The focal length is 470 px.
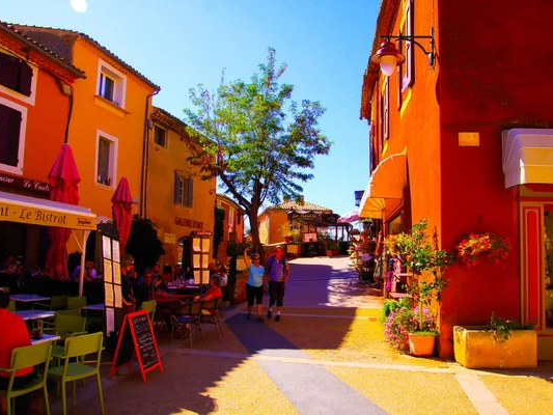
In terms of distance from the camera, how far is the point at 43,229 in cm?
1345

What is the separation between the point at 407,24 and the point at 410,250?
17.1 ft

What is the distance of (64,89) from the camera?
13.8m

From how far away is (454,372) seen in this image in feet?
21.5

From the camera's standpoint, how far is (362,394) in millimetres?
5616

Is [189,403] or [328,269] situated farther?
[328,269]

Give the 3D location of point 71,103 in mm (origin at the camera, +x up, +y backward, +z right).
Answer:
(3096, -14010, -6100)

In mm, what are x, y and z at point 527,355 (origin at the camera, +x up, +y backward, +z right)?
(-2114, -6813, 3590)

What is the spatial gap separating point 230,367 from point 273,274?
4.32 metres

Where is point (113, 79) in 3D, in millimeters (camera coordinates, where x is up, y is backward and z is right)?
(4490, -16553, -5710)

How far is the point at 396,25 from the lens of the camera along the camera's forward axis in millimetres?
12102

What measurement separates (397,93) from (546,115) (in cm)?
444

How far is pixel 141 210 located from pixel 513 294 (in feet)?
45.1

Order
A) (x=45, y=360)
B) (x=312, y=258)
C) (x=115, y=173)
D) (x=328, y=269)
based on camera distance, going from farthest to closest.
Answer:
1. (x=312, y=258)
2. (x=328, y=269)
3. (x=115, y=173)
4. (x=45, y=360)

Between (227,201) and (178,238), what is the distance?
1238cm

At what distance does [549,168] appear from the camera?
22.4 ft

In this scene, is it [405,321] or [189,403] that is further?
[405,321]

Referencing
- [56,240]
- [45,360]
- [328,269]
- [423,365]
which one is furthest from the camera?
[328,269]

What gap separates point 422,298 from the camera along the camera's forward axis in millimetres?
7637

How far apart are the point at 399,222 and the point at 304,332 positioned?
414 cm

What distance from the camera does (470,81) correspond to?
7.61 m

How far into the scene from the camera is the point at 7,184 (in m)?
11.7

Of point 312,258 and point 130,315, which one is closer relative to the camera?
point 130,315
